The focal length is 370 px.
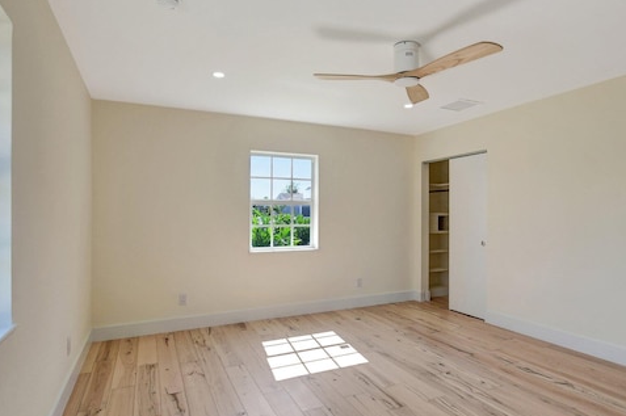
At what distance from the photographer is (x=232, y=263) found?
455 centimetres

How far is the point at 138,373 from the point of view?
10.5 feet

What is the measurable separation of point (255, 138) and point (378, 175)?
189 cm

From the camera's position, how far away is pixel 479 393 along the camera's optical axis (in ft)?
9.04

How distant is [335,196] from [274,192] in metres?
0.83

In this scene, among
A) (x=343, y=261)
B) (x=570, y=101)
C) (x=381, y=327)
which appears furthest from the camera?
(x=343, y=261)

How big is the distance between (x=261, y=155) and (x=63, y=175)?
2.46 metres

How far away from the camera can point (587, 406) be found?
8.32 feet

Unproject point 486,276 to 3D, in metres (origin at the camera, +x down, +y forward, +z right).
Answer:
(0.83, 4.49, 2.12)

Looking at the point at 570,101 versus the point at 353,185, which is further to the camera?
the point at 353,185

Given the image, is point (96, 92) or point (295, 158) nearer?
point (96, 92)

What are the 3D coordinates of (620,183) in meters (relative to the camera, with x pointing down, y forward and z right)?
(-0.22, 3.16, 2.73)

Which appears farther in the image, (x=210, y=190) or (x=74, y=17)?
(x=210, y=190)

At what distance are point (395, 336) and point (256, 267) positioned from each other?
1.82 meters

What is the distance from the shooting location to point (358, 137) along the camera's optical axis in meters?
5.28

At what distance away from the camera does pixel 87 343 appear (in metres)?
3.72

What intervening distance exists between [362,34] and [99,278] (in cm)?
355

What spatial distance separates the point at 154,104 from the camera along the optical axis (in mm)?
4148

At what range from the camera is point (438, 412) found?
2.50 meters

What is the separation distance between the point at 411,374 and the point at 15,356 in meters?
2.61

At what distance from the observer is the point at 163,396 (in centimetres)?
281

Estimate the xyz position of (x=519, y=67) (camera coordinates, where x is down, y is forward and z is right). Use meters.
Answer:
(-1.15, 2.91, 1.69)

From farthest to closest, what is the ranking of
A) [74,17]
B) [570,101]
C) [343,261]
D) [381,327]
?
[343,261], [381,327], [570,101], [74,17]
